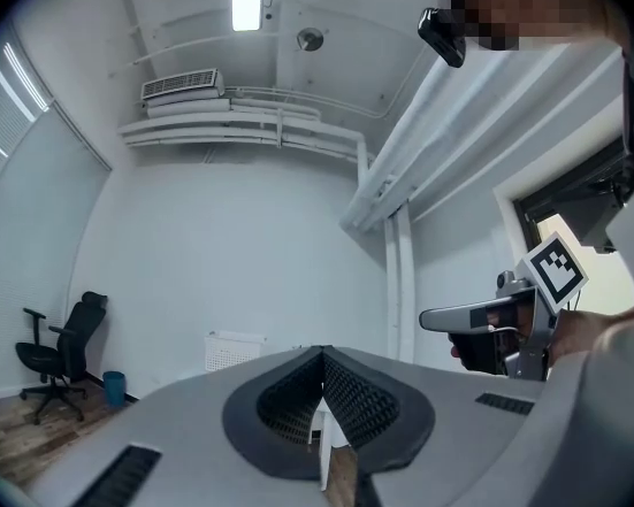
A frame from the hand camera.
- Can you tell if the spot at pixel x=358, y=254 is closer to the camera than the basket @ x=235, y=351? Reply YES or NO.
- NO.
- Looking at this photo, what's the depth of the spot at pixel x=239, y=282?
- Along the camera's viewing axis, the spot at pixel x=239, y=282 is 138 centimeters out.
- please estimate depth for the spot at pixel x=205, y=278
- The range from the camera to the spot at pixel x=205, y=278 is 133 centimeters.
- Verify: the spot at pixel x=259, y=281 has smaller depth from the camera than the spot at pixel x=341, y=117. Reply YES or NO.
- YES.
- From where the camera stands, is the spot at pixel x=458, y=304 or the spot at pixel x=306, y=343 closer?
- For the spot at pixel x=458, y=304 versus the spot at pixel x=306, y=343, closer to the camera is the spot at pixel x=458, y=304.
